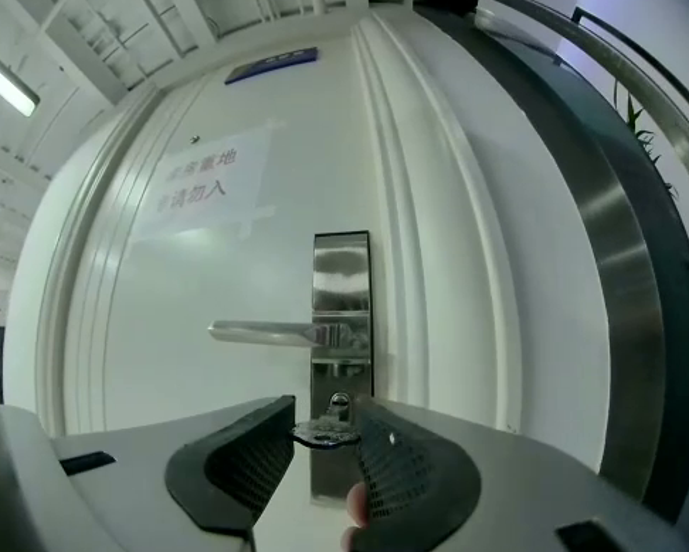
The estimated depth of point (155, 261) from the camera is 290 mm.
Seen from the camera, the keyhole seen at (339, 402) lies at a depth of 197 mm.
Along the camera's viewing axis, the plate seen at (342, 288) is 237 mm out.
